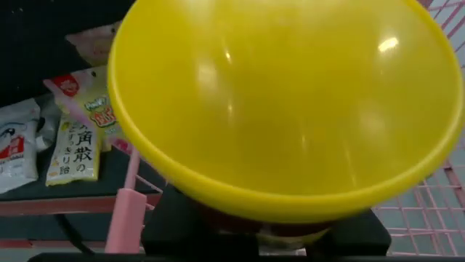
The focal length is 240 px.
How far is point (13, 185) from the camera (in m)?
0.53
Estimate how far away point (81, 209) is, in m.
0.51
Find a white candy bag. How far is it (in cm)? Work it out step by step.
Position in the image: (18, 113)
Opposite edges: (19, 102), (19, 185)
Size in the image = 185 - 102 = 83 px
True size: about 20.3 cm
Distance from the camera = focal length * true size / size in the image = 240 * 20.3 / 83 = 58.7 cm
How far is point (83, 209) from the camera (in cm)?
50.6
